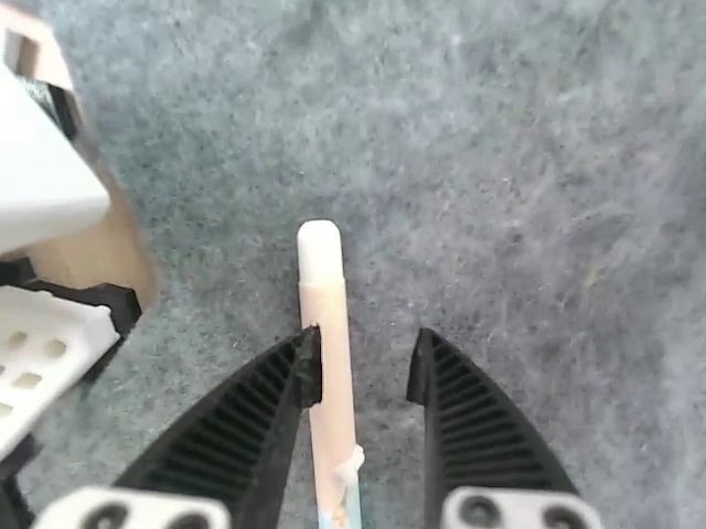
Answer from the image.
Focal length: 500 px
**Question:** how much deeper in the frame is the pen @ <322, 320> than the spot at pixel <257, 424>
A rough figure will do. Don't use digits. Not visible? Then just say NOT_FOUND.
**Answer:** Thirty millimetres.

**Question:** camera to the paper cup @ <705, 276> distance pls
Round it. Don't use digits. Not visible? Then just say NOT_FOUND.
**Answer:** NOT_FOUND

